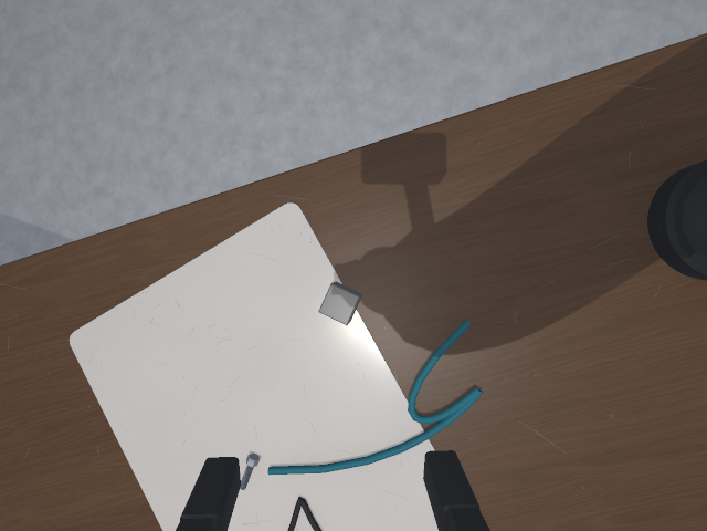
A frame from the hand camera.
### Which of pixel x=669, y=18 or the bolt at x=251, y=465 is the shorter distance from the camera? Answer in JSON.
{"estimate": "bolt at x=251, y=465"}

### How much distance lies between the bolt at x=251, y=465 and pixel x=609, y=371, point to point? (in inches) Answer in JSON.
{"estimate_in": 11.7}

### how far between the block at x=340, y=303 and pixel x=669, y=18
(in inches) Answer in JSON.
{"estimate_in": 60.0}

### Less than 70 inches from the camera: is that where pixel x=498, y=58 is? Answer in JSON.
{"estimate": true}

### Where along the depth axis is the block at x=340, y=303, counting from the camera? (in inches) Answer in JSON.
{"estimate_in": 11.0}

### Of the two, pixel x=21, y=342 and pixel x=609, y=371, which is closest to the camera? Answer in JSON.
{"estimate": "pixel x=609, y=371"}

